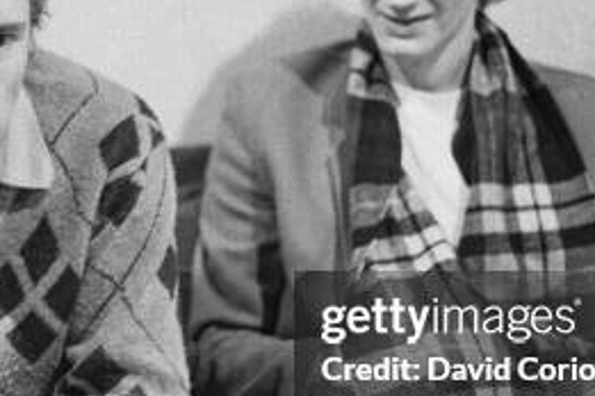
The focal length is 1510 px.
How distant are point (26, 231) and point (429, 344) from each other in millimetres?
392

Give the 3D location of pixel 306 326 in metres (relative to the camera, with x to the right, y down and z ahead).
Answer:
(0.01, 0.13, 1.49)

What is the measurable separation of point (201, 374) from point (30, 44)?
1.42ft

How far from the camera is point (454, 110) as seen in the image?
159 cm

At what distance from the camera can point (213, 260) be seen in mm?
1617

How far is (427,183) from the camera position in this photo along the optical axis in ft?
5.13

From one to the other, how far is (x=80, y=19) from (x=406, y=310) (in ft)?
1.46

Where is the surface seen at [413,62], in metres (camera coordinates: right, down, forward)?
(0.12, -0.14, 1.58)

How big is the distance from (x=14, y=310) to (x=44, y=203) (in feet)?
0.33

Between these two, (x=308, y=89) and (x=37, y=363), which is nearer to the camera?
(x=37, y=363)

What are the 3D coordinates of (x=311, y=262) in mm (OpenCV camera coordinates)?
(14, 67, 1569)

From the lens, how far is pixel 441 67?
5.22 ft

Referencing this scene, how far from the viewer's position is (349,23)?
1.62 metres

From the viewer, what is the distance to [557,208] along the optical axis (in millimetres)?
1571

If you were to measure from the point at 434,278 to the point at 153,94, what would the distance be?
36cm

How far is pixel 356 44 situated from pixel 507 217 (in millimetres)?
242

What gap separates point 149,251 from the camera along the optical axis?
1.40 meters

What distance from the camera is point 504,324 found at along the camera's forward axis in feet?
4.73

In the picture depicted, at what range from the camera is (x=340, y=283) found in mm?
1522
